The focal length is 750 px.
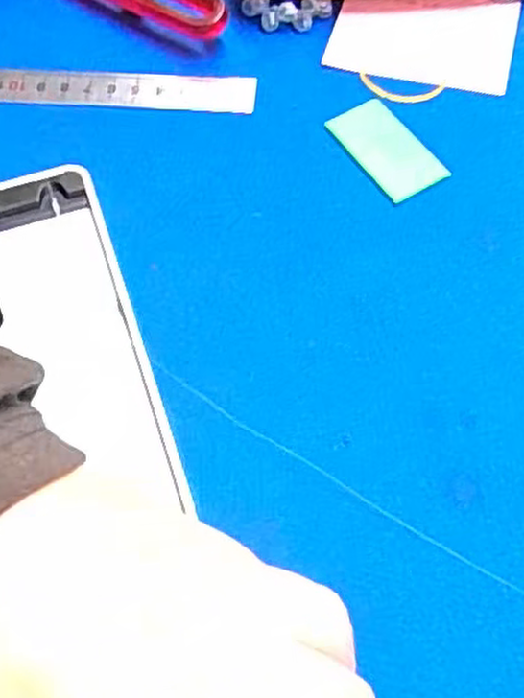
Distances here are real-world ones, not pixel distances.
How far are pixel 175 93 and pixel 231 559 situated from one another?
209 millimetres

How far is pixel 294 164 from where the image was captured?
29.1cm

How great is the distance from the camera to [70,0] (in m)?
0.344

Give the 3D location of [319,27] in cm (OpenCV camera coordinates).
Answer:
(2.5, -14.3, 32.7)

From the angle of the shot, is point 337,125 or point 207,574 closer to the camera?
point 207,574

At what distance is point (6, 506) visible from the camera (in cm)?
14.7

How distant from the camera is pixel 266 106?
1.005ft

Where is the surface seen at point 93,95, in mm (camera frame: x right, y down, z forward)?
(-71, -107, 310)

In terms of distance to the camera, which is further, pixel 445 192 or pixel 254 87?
pixel 254 87

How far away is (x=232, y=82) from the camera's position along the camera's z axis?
0.314 meters

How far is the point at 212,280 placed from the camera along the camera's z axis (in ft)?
0.882

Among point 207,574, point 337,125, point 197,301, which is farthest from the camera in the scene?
point 337,125

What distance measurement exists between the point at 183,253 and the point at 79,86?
9.8 cm

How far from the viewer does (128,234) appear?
0.277 m

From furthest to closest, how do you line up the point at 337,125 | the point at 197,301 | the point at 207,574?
1. the point at 337,125
2. the point at 197,301
3. the point at 207,574

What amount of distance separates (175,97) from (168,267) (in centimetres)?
8.7

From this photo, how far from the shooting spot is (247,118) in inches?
11.94

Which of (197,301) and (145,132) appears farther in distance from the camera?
(145,132)

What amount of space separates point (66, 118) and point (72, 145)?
0.56 inches

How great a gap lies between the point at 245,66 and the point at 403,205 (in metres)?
0.100

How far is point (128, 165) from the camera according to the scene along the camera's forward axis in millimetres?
293

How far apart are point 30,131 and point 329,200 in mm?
130

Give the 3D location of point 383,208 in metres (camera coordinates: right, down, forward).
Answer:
(0.045, -0.053, 0.279)
